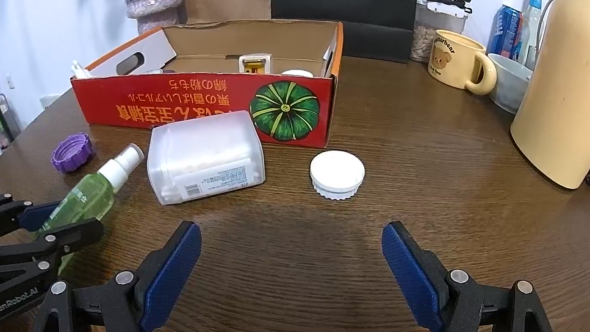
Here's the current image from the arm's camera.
1. If the round white lid @ x=334, y=170 tows the bear mug @ x=459, y=59 behind it, which way is the pair heading in the image, left or right?
left
2. Does a push to the left in the image carry the bear mug @ x=459, y=59 away from or toward the round white lid @ x=334, y=170?
toward
